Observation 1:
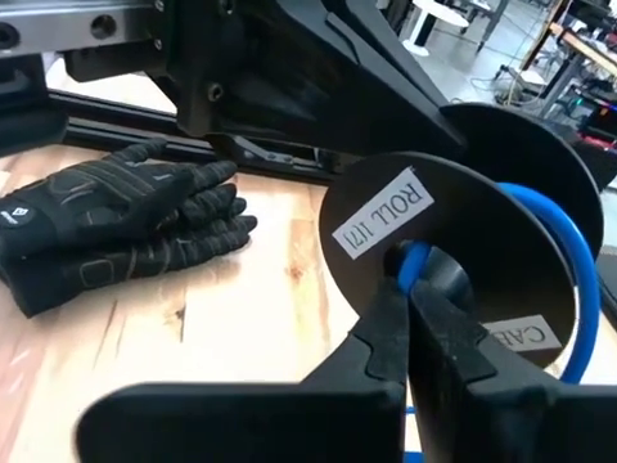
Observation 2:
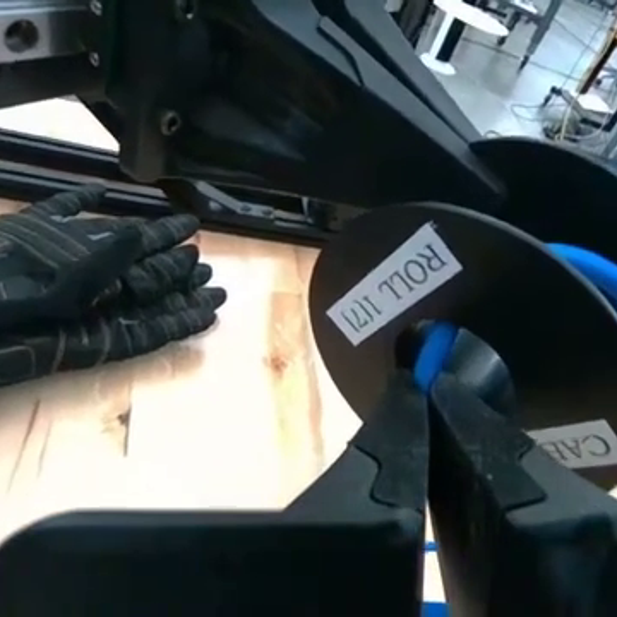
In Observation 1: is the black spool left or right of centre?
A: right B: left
A
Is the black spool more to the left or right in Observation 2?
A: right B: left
A
